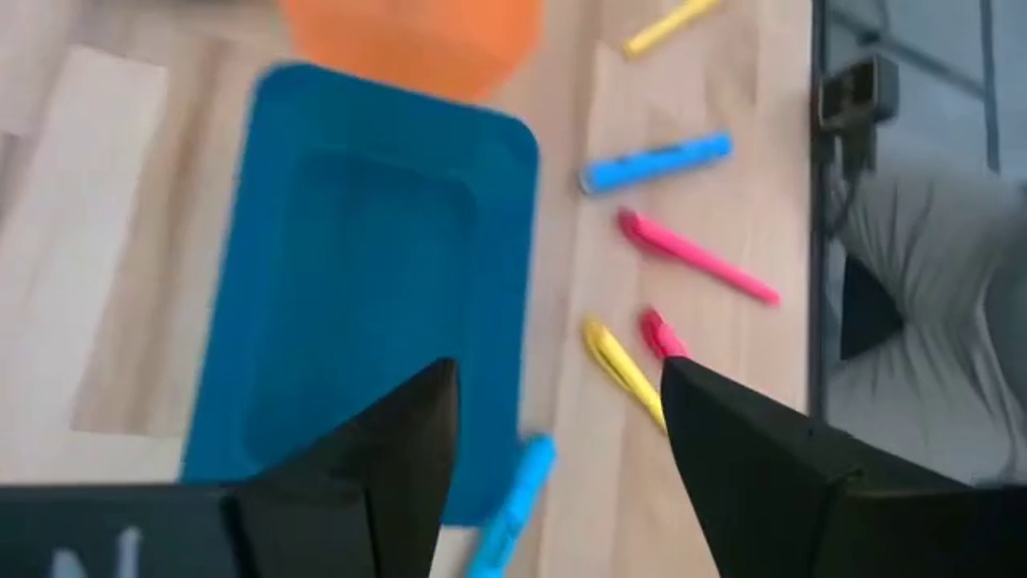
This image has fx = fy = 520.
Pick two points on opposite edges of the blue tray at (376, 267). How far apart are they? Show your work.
Actual span ≈ 12.6 cm
Edges: (221, 268), (522, 326)
Apparent span = √((522 - 221)² + (326 - 268)²) = 307 px
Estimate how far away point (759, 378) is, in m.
0.364
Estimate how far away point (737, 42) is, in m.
0.399
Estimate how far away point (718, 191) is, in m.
0.372
